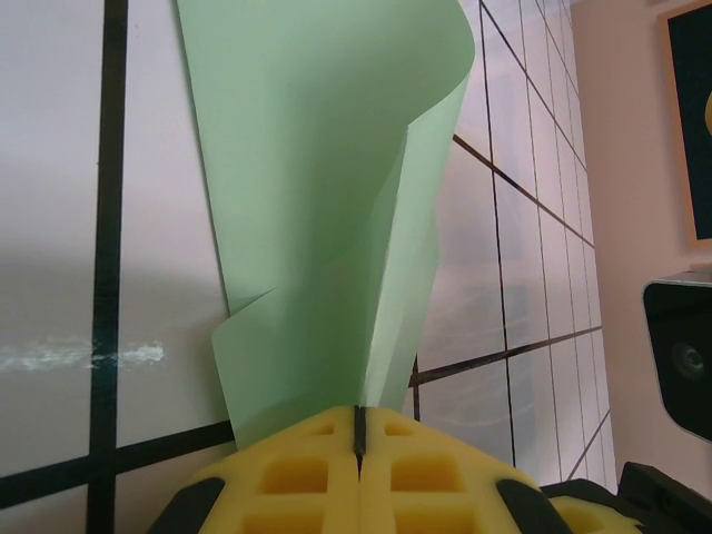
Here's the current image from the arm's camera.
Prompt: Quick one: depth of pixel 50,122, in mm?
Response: About 65 mm.

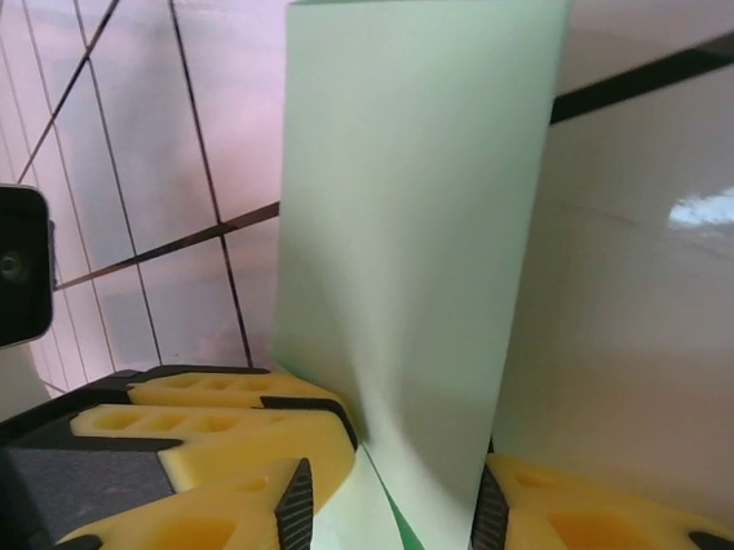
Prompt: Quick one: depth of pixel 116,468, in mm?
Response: About 101 mm.

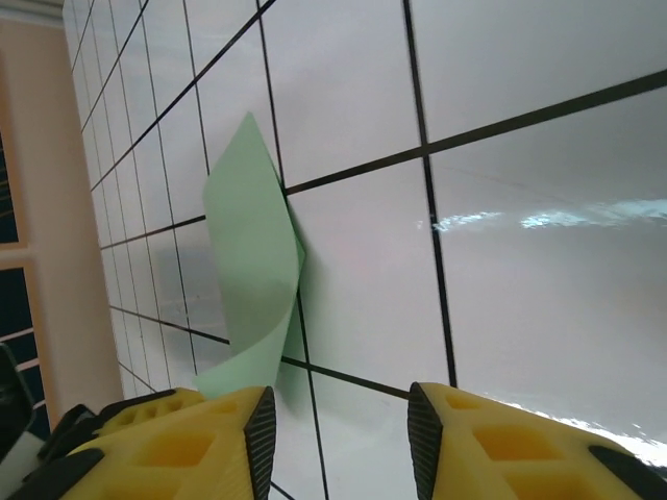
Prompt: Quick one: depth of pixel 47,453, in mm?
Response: About 205 mm.

